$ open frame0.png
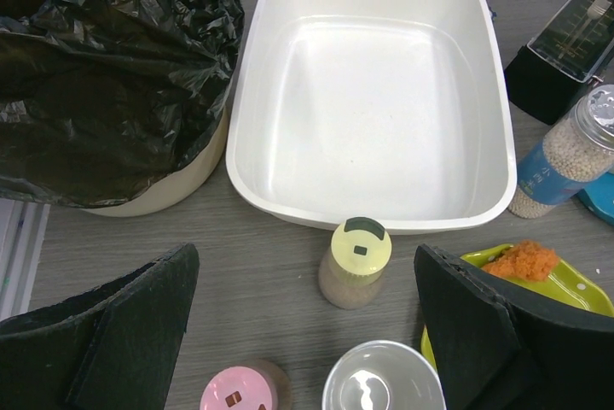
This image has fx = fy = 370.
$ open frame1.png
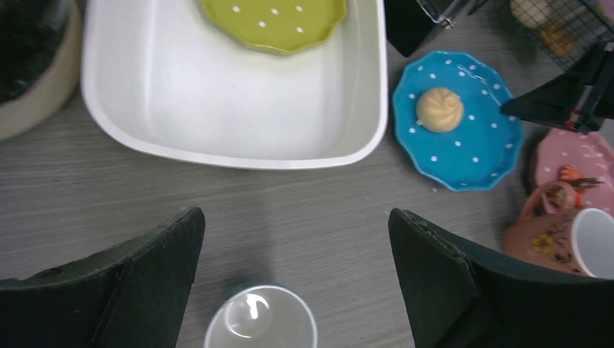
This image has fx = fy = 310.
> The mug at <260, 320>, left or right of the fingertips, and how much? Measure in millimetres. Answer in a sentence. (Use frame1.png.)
That's 43 mm to the left.
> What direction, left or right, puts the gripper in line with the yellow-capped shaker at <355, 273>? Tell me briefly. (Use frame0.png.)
Confirmed: right.
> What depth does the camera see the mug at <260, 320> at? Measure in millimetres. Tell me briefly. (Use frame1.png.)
312 mm or so.
